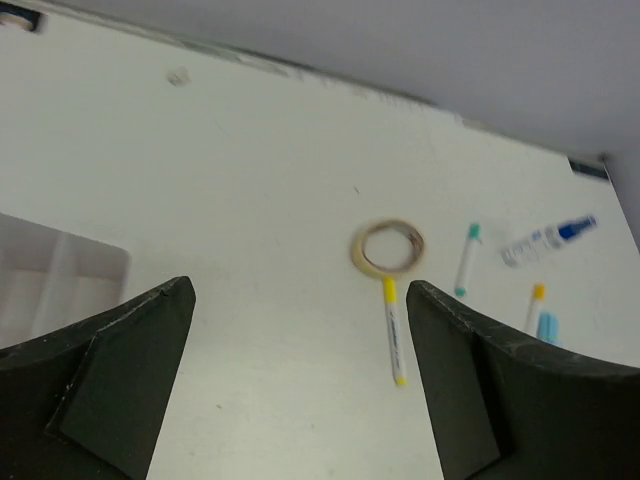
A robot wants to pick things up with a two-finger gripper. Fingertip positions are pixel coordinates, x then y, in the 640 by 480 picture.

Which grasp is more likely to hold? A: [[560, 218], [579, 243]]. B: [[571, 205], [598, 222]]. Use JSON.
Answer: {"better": "A", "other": "misses"}

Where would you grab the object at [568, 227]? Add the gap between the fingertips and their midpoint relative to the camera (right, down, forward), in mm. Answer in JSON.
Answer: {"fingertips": [[554, 222], [583, 238]], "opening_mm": 50, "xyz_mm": [330, -17, 500]}

